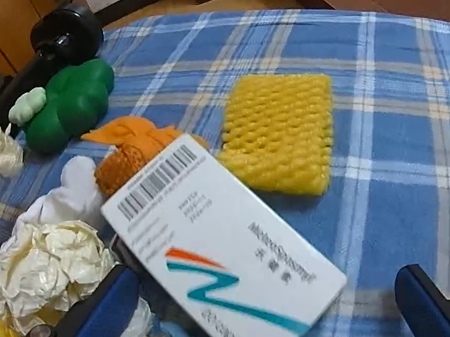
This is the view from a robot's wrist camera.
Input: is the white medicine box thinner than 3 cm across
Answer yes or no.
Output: No
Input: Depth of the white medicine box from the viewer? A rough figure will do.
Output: 11 cm
